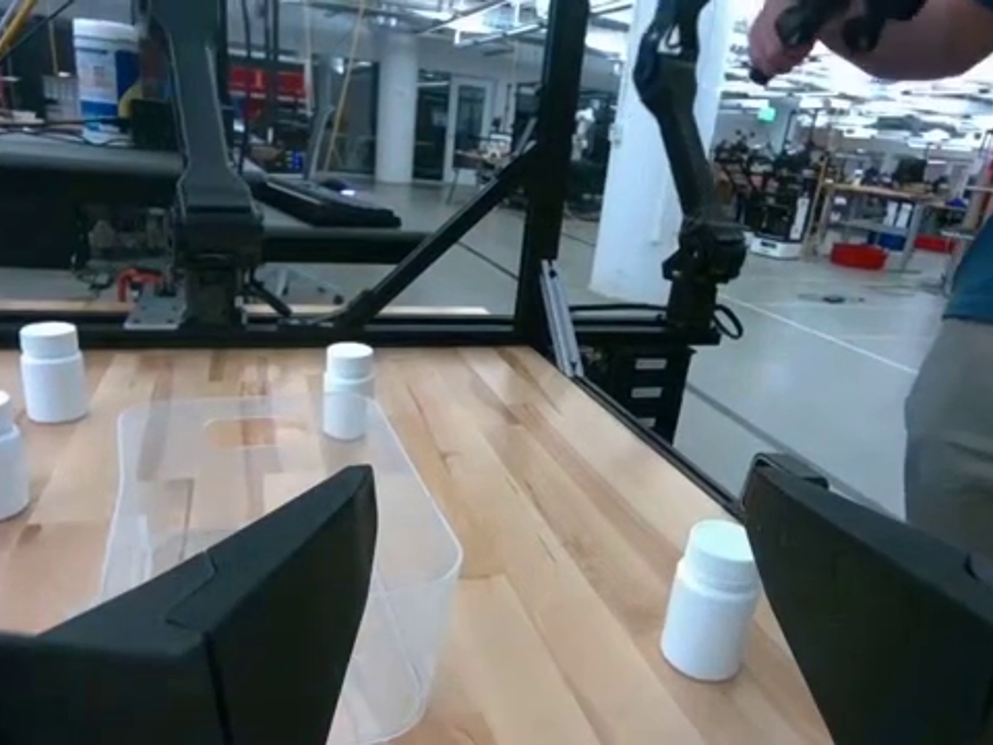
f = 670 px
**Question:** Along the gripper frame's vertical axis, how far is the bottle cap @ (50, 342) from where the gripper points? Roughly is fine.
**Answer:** Move the gripper 66 mm down.

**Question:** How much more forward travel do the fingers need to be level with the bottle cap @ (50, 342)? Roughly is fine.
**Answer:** Approximately 306 mm.

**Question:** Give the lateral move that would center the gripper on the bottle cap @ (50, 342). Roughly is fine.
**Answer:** Roughly 299 mm left.

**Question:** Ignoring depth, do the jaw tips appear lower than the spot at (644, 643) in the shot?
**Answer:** No.

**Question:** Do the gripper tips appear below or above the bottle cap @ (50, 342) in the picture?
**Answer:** In the picture, the gripper tips are below the bottle cap @ (50, 342).

